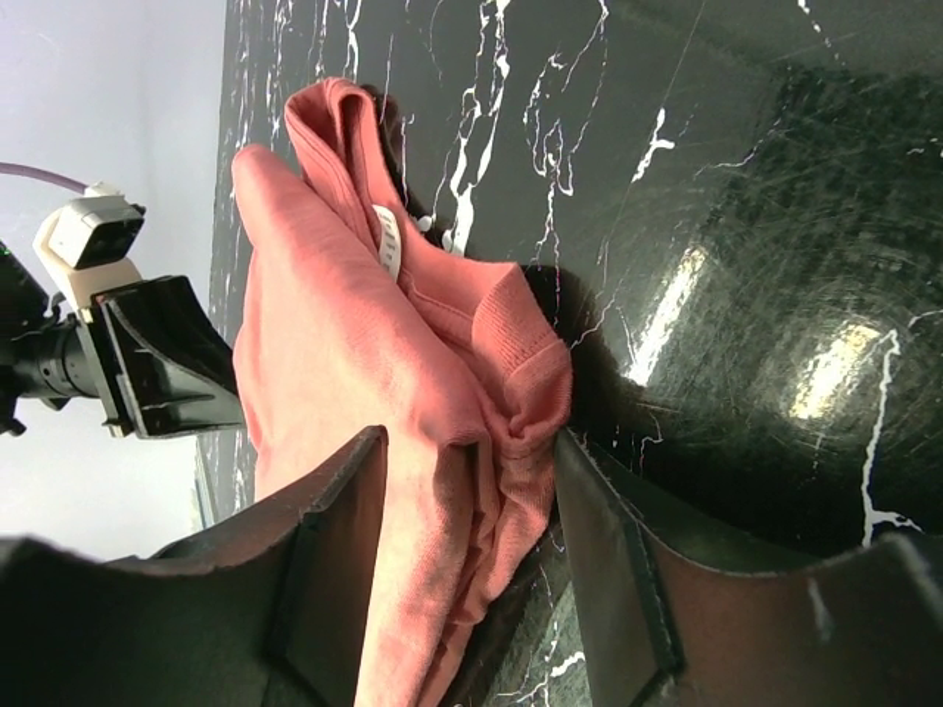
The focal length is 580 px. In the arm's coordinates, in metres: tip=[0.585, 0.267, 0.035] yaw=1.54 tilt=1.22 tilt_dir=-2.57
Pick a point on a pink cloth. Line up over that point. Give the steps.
Pink cloth: at (447, 357)
Spot straight below the gripper: (470, 434)
Gap right in the image ≈ -0.017 m
Gap up in the image ≈ 0.020 m
Image right, in the arm's axes = (cos(yaw), sin(yaw)) = (cos(1.54), sin(1.54)) = (0.031, 1.000)
Image up, in the arm's axes = (-sin(yaw), cos(yaw)) = (-1.000, 0.031)
Move = gap right × image right + gap up × image up = -0.017 × (0.031, 1.000) + 0.020 × (-1.000, 0.031) = (-0.021, -0.016) m
Target = tip + move = (0.585, 0.267) + (-0.021, -0.016) = (0.564, 0.251) m
Length of the move = √((-0.021)² + (-0.016)²) = 0.026 m
Lined up before the move (within 0.02 m)? 0.026 ≥ 0.02, so no
